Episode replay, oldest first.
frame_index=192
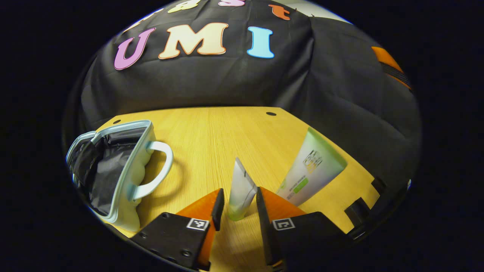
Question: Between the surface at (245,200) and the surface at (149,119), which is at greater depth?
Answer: the surface at (149,119)

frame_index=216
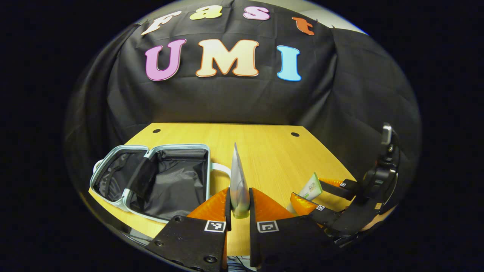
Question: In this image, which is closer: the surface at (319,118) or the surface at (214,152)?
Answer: the surface at (214,152)

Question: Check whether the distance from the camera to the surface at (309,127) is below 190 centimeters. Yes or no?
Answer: yes

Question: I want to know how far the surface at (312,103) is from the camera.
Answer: 72.7 centimeters

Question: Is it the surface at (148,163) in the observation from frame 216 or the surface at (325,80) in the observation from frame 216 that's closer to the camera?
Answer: the surface at (148,163) in the observation from frame 216

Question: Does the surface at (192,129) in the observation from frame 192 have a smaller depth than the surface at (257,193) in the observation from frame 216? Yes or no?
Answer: no

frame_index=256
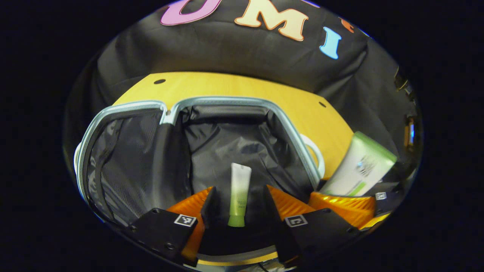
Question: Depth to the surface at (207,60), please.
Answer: 43.0 centimeters

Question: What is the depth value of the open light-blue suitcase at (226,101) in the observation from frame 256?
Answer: 23.5 centimeters

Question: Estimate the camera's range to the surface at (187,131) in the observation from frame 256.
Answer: 22.8 centimeters

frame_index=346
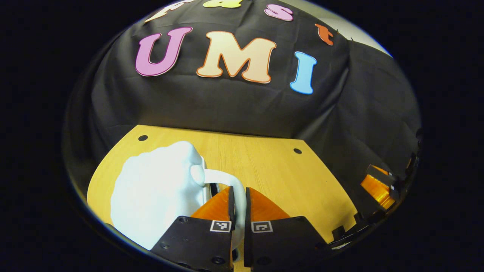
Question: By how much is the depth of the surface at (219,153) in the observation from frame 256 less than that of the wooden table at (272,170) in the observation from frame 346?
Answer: 24.9 centimeters

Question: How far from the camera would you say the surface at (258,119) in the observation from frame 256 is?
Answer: 27.6 centimeters

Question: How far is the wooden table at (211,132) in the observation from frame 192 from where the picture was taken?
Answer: 36.0 centimeters

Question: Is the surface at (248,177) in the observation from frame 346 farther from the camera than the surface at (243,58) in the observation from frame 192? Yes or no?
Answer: no

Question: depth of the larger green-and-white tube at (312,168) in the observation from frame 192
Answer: 8.3 centimeters

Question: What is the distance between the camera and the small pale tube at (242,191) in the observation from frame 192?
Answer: 10.6 centimeters

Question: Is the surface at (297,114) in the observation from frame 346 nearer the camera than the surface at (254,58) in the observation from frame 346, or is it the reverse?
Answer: the surface at (254,58) in the observation from frame 346

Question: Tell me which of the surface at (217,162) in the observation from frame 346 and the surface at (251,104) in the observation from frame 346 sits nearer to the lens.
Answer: the surface at (217,162) in the observation from frame 346

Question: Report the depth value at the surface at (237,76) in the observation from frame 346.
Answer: 48.2 centimeters

